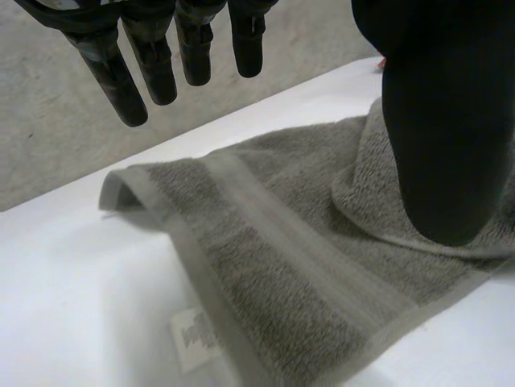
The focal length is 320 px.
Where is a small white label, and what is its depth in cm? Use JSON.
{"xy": [193, 337], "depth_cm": 20.9}
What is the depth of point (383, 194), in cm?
24.2
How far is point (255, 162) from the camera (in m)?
0.351
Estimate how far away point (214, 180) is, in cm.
33.7
